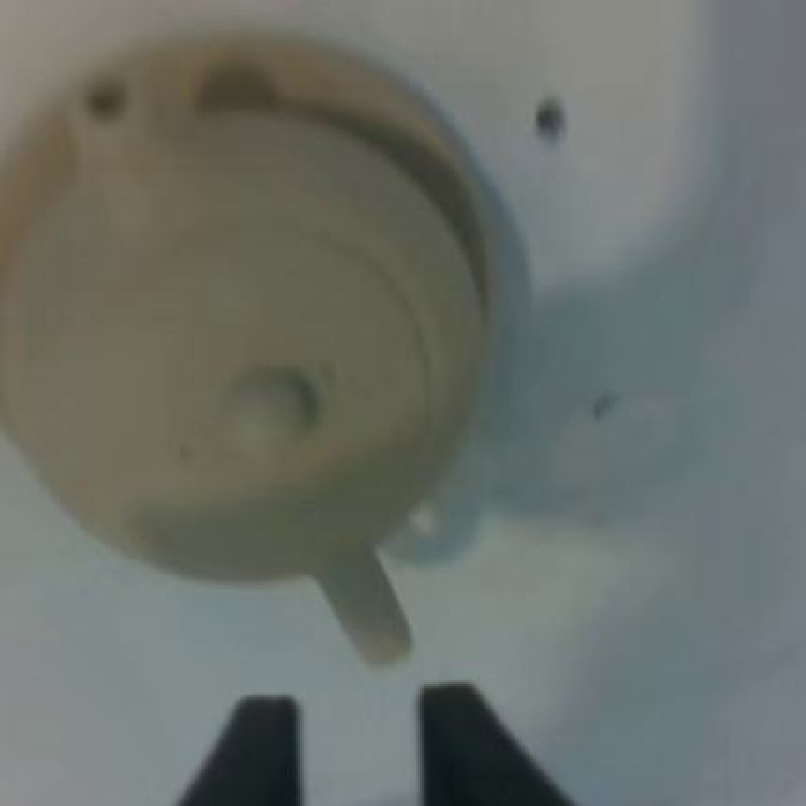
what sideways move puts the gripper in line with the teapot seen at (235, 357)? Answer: left: 0.4 inches
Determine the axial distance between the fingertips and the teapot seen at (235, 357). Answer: about 3.0 inches
